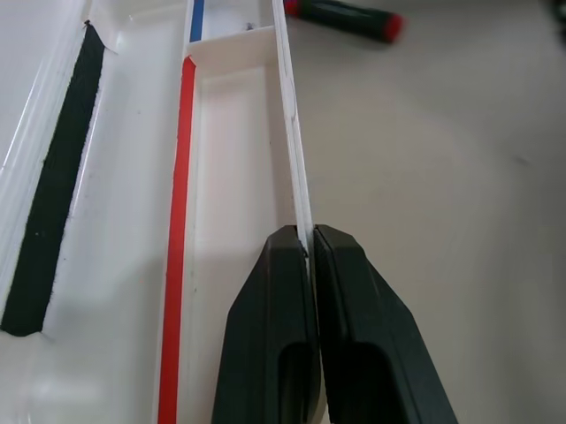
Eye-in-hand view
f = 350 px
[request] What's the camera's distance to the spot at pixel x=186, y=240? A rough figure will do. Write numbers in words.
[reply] Twelve centimetres
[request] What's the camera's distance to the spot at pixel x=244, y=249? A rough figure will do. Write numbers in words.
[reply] Eleven centimetres
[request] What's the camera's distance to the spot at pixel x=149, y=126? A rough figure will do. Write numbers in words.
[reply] Fifteen centimetres
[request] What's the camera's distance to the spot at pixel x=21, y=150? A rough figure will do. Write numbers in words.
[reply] Eleven centimetres
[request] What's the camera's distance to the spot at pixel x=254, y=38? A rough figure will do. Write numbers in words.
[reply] Fourteen centimetres
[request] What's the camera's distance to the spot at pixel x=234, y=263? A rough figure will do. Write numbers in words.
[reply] Eleven centimetres
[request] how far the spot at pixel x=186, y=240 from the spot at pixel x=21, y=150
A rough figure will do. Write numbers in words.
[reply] Six centimetres
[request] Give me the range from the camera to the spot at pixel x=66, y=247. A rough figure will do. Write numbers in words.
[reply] Twelve centimetres
